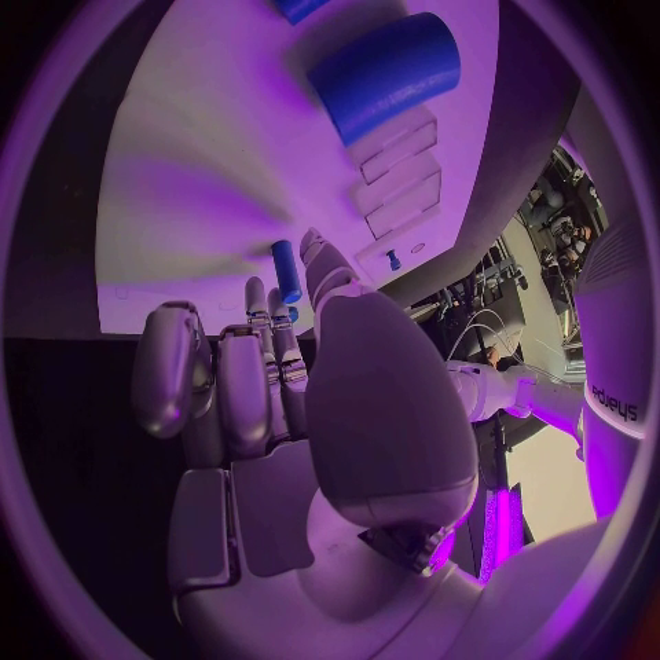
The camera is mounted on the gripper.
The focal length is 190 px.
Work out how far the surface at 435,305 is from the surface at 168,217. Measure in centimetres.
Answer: 175.3 cm
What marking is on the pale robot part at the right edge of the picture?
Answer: It has dark lettering that appears upside down and seems to read "sharpa".
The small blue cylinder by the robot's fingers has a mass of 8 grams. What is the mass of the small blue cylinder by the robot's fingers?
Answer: 8 grams
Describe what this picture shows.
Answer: A fisheye view from a robot's wrist shows its grey jointed hand reaching toward a pale table with blue curved and cylindrical pieces and clear block-like objects, all under purple light.
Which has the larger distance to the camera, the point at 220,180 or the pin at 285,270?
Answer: The pin
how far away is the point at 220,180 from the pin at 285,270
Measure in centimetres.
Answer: 6.5 cm
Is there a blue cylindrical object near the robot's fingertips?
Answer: Yes, a small blue cylinder is near the fingertips.
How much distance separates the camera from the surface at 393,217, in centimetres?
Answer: 14.2 cm
